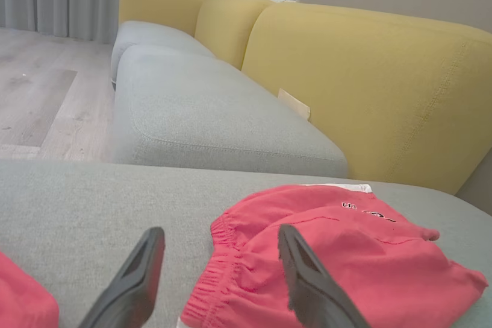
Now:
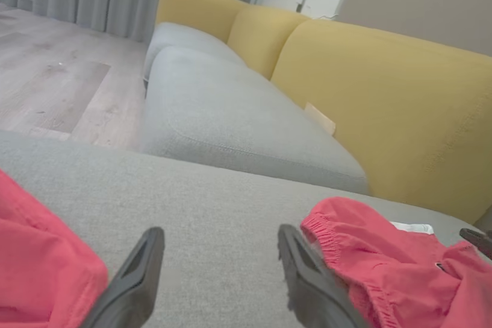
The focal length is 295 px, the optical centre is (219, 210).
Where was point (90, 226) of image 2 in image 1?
[43, 255]
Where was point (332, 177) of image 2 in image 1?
[311, 163]
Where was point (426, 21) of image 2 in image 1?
out of view
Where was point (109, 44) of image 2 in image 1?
[74, 49]
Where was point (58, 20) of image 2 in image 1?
[18, 30]
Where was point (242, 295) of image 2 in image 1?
hidden
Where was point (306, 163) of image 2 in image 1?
[282, 152]
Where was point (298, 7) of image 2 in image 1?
out of view
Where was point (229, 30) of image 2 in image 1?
[195, 22]
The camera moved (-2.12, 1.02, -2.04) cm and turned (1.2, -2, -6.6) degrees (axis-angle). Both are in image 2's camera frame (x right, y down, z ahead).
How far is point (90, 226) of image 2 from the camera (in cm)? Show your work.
In image 1: (43, 255)
Lens distortion: small
Without the rotation = (43, 255) rotated by (-1.2, 2, 6.6) degrees = (52, 241)
Disparity in x = 52 − 90 = -38 px
Pixels from centre = 52 − 219 = -167 px
Depth = (focal length × move right − pixels from centre × move ahead) / disparity = (295 × (-2.12) − (-167) × (-2.04)) / (-38) = (-625.4 − 340.68) / (-38) = -966.08 / (-38) = 25.4 cm
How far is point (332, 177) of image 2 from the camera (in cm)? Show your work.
In image 1: (311, 163)
Lens distortion: small
Without the rotation = (311, 163) rotated by (-1.2, 2, 6.6) degrees = (327, 180)
Disparity in x = 327 − 332 = -5 px, too small to triangulate
Estimated depth ≈ 70.4 cm
